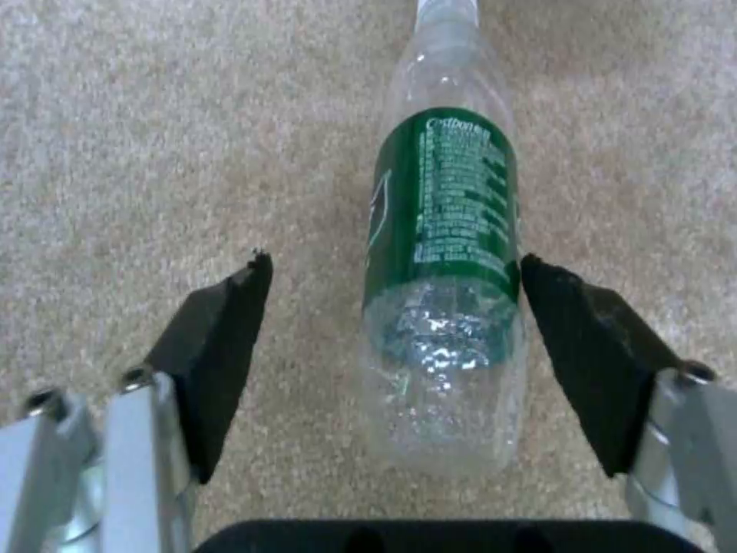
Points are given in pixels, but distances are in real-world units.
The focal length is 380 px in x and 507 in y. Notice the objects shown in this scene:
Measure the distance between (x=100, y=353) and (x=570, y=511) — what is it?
0.209 m

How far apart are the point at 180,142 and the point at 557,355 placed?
0.632 ft

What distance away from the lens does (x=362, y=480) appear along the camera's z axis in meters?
0.154

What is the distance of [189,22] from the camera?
0.730 feet

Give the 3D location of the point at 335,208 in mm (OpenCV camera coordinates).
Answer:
(-17, -26, 195)

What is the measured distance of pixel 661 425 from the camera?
0.252 feet

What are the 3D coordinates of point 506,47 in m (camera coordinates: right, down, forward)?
(0.089, -0.111, 0.241)

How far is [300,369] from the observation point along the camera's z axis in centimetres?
16.7

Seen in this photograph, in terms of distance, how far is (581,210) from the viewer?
0.674ft

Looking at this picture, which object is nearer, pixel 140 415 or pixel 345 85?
pixel 140 415

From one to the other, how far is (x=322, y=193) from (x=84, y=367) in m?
0.122

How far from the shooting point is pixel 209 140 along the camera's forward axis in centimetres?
20.1

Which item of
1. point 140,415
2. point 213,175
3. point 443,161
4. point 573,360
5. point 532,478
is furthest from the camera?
point 213,175

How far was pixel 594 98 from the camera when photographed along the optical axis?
232mm

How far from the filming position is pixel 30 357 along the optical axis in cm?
16.1

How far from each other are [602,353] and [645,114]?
201 mm

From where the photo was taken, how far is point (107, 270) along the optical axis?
0.175m

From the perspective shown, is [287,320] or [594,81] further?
[594,81]

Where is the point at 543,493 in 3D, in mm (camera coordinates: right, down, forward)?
(73, 69, 157)

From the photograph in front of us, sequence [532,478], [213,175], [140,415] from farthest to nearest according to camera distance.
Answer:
[213,175] → [532,478] → [140,415]

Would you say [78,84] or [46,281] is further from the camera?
[78,84]

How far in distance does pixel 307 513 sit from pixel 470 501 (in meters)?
0.067

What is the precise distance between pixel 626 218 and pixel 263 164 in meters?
0.199
